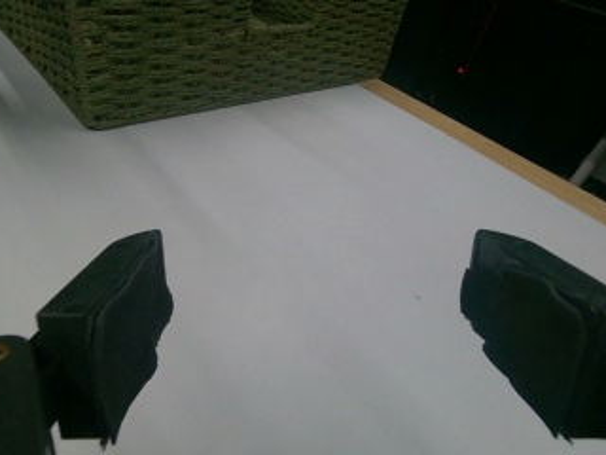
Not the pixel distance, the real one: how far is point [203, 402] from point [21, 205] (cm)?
approx. 17.2 cm
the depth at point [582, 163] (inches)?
approx. 50.2 in
